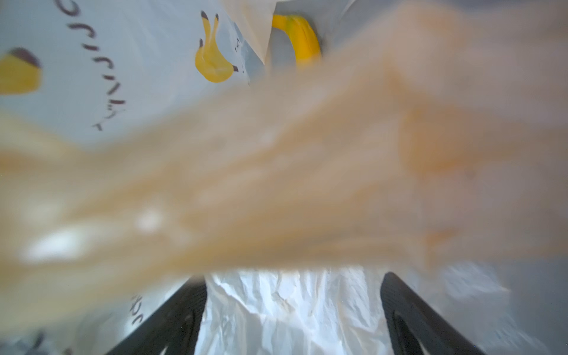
**Who is nearer to the camera, the surface at <508, 291> or the surface at <519, 93>?**
the surface at <519, 93>

**the surface at <418, 337> vs the surface at <463, 63>, which is further away**
The surface at <463, 63> is farther.

**Camera distance of the surface at <463, 71> in mm?**
143 mm, roughly.

**What's the range from the camera to the surface at <393, 18> in mm?**
Maybe 171 mm.

**Under 300 mm from the camera, the surface at <524, 125>? Return a boolean.**
true

**What's the length of the vector from the surface at <463, 63> to the surface at <519, 93> in mm?**
They're about 38 mm apart.

